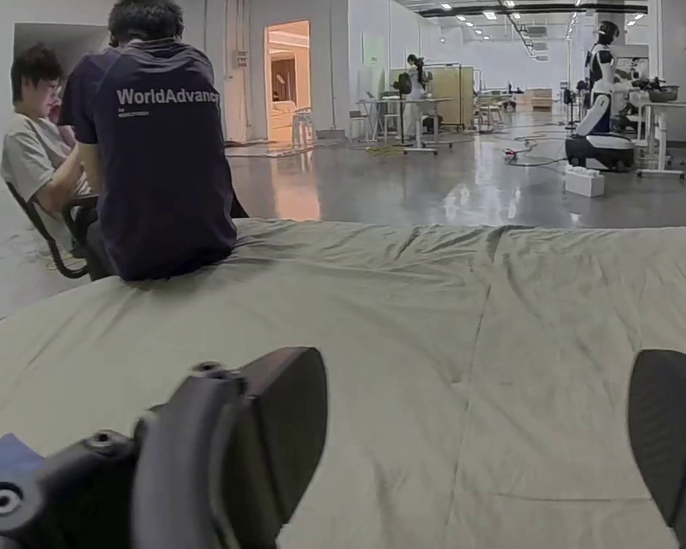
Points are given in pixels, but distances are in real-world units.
1. How much distance lies between the point at (x=233, y=140) and the point at (x=542, y=96), point to point?
approximately 539 cm
2. How much extra distance from the camera does the point at (x=233, y=140) have compared with the point at (x=612, y=37)?
approximately 433 cm
3. Give an estimate of the distance between the point at (x=218, y=62) and the point at (x=662, y=36).
approximately 708 cm
